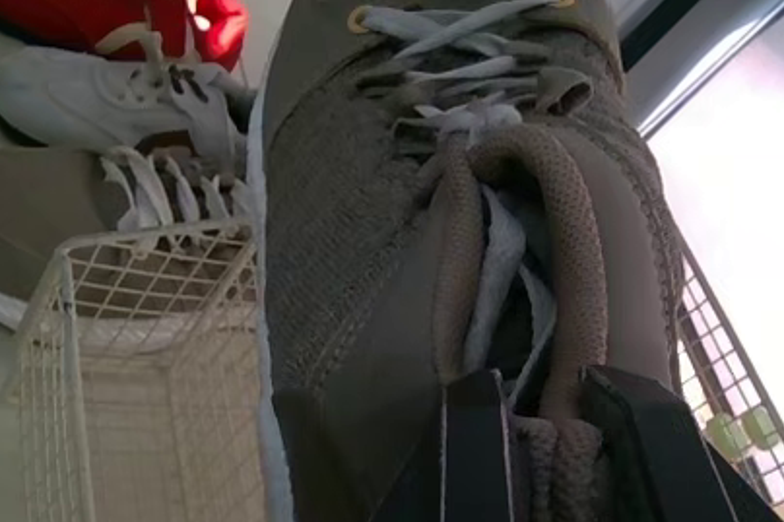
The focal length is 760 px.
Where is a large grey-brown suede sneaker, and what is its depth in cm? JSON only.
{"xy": [470, 218], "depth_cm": 11.6}
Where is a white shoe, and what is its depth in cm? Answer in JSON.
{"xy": [51, 96], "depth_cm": 40.6}
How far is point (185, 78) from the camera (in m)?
0.438
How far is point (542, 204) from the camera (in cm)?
11.7
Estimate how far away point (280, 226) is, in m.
0.158
